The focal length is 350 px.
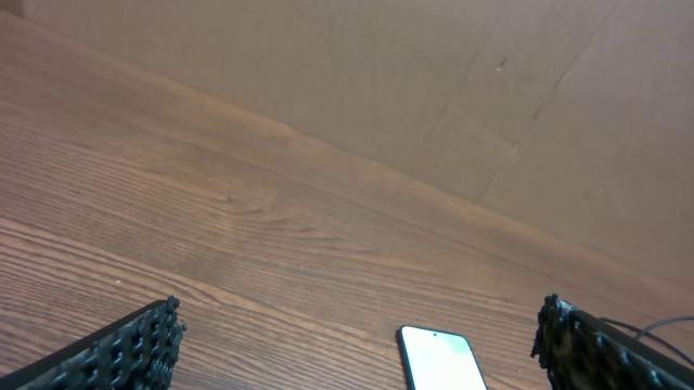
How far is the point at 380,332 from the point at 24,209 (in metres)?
0.31

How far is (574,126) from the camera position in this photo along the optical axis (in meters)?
0.59

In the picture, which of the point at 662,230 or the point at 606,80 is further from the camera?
the point at 662,230

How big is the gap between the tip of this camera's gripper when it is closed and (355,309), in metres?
0.24

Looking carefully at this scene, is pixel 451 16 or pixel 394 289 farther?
pixel 451 16

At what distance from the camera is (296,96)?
592 millimetres

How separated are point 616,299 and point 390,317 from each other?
0.45 metres

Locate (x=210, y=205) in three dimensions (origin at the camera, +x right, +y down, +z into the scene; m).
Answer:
(-0.144, 0.010, 0.368)

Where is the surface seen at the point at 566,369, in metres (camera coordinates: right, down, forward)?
(0.053, 0.042, 0.085)

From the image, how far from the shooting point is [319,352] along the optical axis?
0.906 ft

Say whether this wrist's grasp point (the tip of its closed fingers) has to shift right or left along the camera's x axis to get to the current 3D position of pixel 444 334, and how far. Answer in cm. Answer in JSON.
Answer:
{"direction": "right", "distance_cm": 9.3}

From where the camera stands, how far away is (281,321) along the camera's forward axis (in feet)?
0.94

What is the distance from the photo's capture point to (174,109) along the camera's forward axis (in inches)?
19.68

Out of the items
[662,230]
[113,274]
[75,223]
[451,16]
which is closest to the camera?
[113,274]

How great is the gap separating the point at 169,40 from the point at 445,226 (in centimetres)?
52.5

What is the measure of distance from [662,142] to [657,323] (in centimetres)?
30.1

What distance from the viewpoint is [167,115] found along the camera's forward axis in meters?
0.48

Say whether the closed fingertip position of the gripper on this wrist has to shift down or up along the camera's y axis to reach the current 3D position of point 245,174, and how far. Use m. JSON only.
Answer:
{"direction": "up", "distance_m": 0.060}

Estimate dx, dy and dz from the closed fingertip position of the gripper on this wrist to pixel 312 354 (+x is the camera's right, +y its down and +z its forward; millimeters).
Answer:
(-27, 90, 177)

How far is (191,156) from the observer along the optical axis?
0.42 meters

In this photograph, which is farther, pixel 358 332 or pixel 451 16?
pixel 451 16

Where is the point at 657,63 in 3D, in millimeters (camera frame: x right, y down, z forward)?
(479, -205, 539)

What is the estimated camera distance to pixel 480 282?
44.8 centimetres

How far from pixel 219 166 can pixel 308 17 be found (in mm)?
275

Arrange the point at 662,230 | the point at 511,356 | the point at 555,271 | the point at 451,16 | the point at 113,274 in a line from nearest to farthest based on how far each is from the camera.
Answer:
the point at 113,274
the point at 511,356
the point at 451,16
the point at 555,271
the point at 662,230

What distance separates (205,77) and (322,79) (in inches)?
7.70

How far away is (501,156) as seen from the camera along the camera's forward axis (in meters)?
0.62
